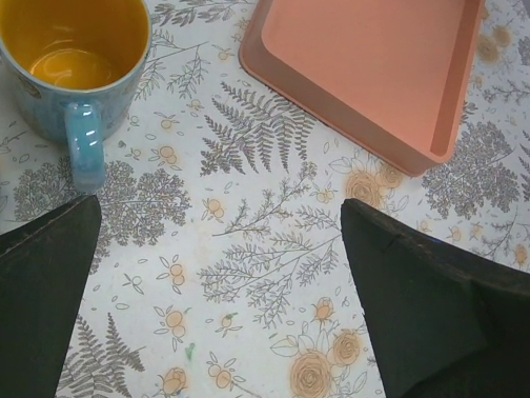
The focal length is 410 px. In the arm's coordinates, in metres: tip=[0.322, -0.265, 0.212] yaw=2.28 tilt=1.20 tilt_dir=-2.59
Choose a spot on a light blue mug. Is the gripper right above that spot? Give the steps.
Light blue mug: pixel (68, 6)
Going straight down, the gripper lands at: (133, 247)
Error right in the image ≈ -0.064 m
Error up in the image ≈ 0.146 m
Image right, in the arm's axes = (cos(yaw), sin(yaw)) = (cos(2.28), sin(2.28)) = (-0.651, 0.759)
Image up, in the arm's axes = (-sin(yaw), cos(yaw)) = (-0.759, -0.651)
Move = error right × image right + error up × image up = -0.064 × (-0.651, 0.759) + 0.146 × (-0.759, -0.651) = (-0.069, -0.144) m
Target = tip + move = (0.322, -0.265) + (-0.069, -0.144) = (0.253, -0.409) m
Distance to move = √((-0.069)² + (-0.144)²) = 0.160 m
Lined up (within 0.02 m)? 0.160 ≥ 0.02, so no
